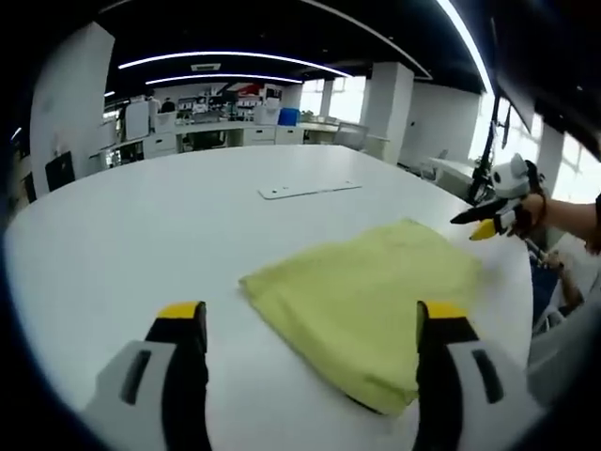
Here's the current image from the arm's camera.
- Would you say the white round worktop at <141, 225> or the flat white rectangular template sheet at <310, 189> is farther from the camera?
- The flat white rectangular template sheet.
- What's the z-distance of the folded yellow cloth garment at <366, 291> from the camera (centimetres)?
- Approx. 22.5 centimetres.
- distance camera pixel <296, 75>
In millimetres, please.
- Approx. 5882 millimetres.
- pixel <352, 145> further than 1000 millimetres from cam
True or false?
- True.
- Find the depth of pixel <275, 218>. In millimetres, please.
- Approx. 355 millimetres.
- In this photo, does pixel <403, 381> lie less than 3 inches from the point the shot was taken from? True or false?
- False.
